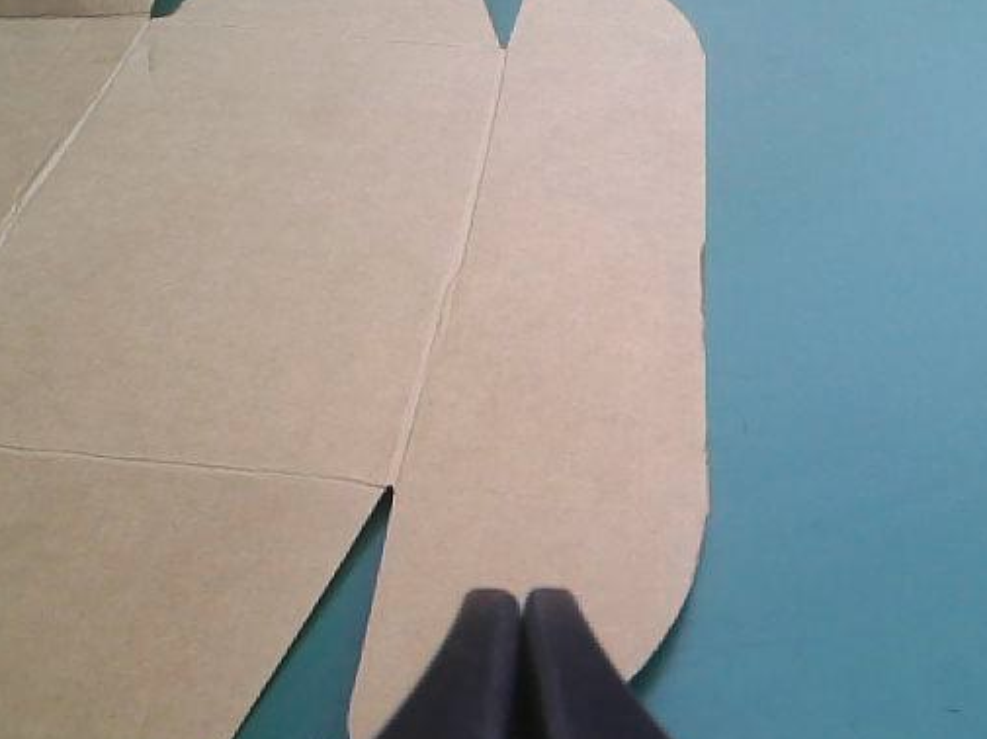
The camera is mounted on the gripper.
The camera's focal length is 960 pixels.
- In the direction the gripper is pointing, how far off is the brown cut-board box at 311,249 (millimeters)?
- The axial distance from the jaws to the brown cut-board box at 311,249 is 270 millimeters.
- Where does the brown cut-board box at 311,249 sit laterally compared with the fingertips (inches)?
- The left/right displacement of the brown cut-board box at 311,249 relative to the tool tip is 3.1 inches left.
